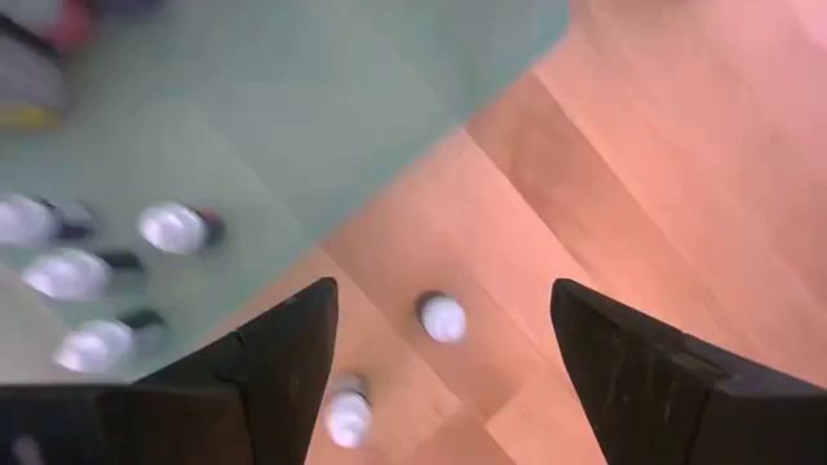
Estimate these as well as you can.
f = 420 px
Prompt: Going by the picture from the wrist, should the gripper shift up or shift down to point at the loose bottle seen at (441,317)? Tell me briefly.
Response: It's down.

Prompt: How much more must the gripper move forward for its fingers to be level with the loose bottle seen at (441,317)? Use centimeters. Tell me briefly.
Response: Close to 6.5 cm.

